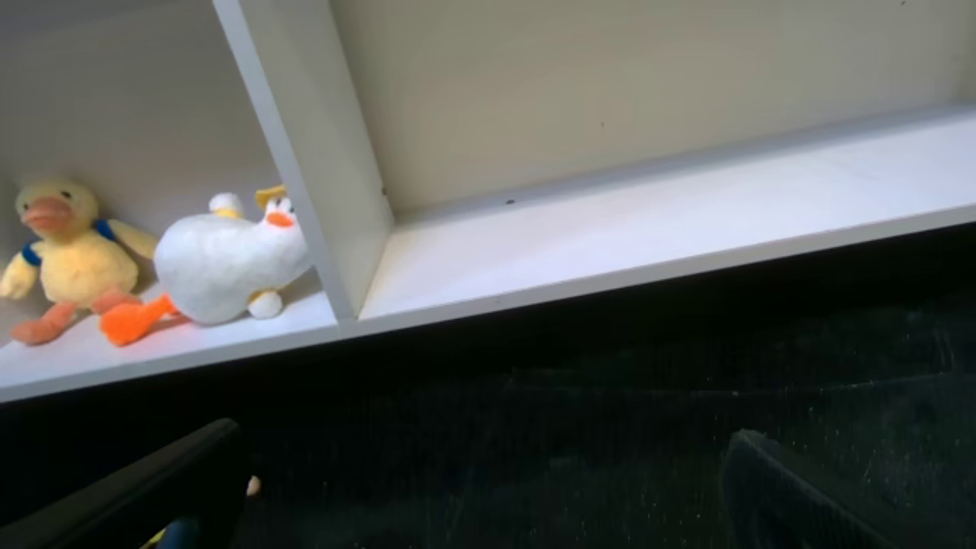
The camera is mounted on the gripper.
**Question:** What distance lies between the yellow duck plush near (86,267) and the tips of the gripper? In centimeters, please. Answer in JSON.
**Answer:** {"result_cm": 44.7}

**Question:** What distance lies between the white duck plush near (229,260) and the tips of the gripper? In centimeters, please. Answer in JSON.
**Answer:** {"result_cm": 29.3}

